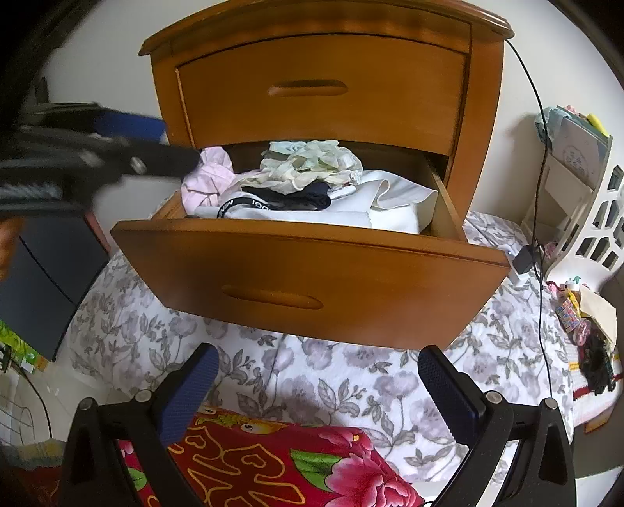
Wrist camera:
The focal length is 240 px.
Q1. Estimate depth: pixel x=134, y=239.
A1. 18.6 cm

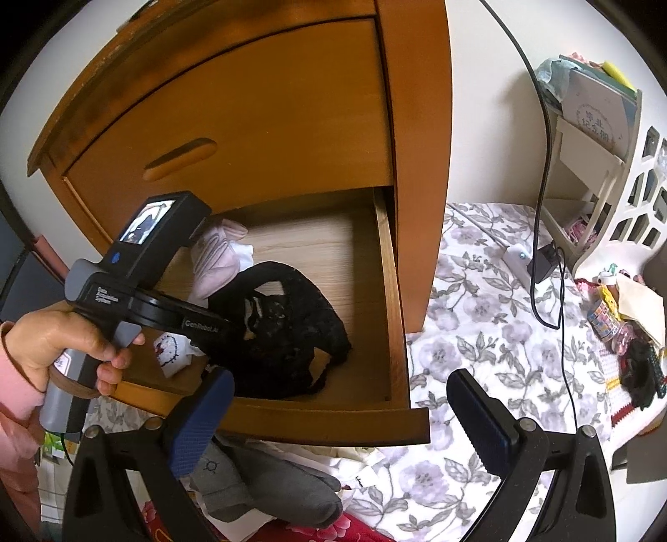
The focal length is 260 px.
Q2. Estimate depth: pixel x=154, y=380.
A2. 23.8 cm

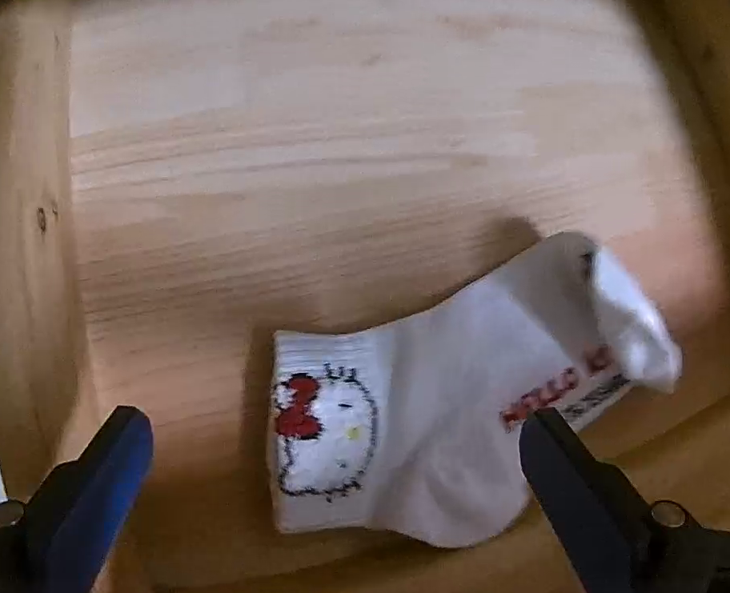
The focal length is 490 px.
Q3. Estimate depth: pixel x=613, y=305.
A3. 18.2 cm

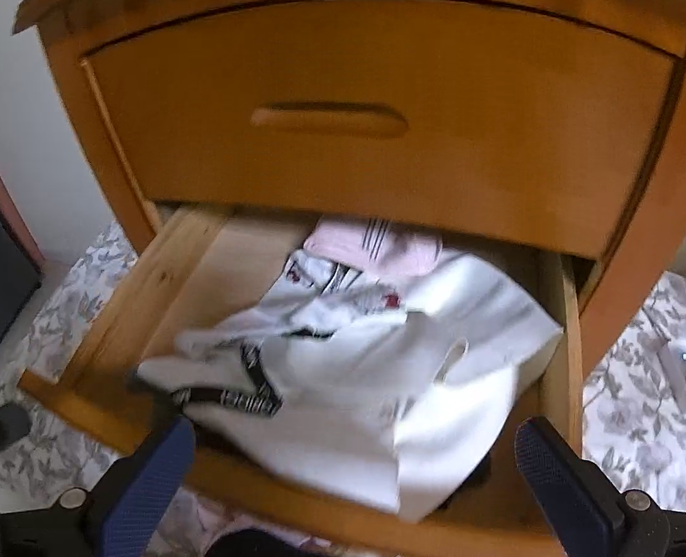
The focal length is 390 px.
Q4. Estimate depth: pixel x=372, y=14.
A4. 15.9 cm

